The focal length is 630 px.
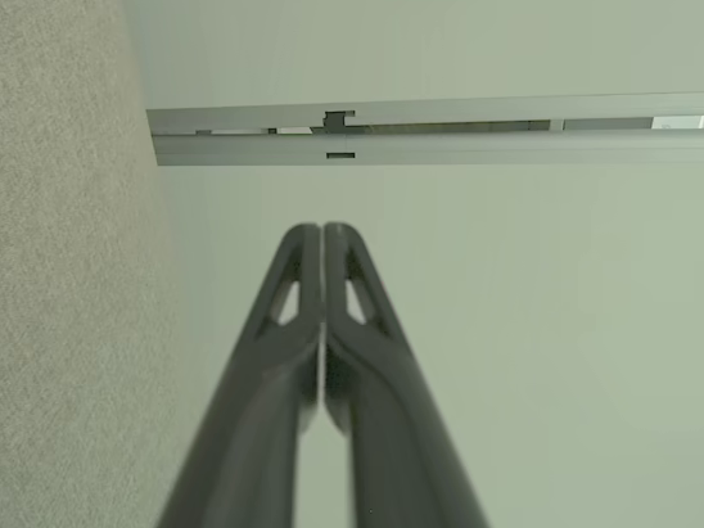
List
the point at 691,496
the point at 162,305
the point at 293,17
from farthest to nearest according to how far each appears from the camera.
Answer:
1. the point at 691,496
2. the point at 293,17
3. the point at 162,305

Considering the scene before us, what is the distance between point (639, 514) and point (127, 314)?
1012 mm

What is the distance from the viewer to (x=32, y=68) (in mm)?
263

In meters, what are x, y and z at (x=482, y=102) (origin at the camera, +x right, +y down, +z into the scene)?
(0.151, -0.187, 0.709)

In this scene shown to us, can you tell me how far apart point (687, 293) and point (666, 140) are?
0.738ft

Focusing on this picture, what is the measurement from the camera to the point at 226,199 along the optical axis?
0.782 metres

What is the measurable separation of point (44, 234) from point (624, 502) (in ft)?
3.499

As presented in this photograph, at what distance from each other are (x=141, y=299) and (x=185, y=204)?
0.403 meters

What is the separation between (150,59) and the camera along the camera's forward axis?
26.41 inches

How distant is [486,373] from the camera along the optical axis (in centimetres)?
92.3

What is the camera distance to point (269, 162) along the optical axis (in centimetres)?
75.3

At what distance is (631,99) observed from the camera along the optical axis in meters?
0.707

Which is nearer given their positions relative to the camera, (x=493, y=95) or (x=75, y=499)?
(x=75, y=499)

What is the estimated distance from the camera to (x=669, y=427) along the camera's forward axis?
978 millimetres

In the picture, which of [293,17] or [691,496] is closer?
[293,17]

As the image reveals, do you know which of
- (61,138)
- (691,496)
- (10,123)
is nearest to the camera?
(10,123)

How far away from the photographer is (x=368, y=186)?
2.536 ft

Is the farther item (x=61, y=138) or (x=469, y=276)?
(x=469, y=276)

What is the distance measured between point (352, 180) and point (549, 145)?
23.4 centimetres

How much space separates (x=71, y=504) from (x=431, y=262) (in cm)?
59.8

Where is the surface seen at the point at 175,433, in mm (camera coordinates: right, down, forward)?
(-131, 126, 470)

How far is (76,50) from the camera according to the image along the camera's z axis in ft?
1.003

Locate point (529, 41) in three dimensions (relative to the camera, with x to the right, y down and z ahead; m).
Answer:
(0.195, -0.243, 0.668)
